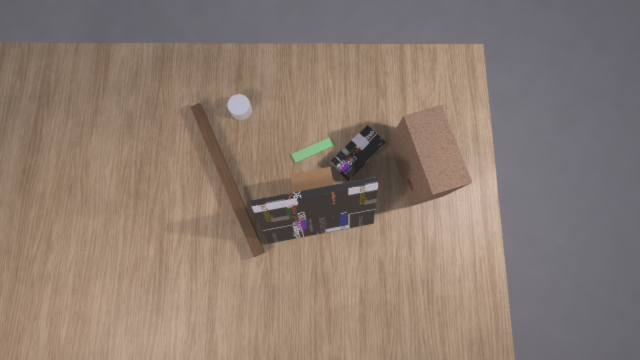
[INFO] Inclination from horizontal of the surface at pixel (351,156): 0 degrees
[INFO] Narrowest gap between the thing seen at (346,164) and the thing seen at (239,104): 0.164 m
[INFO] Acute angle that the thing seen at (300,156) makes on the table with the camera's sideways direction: 25 degrees
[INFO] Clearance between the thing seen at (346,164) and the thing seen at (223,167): 0.157 m
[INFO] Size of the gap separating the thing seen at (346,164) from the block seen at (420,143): 0.011 m
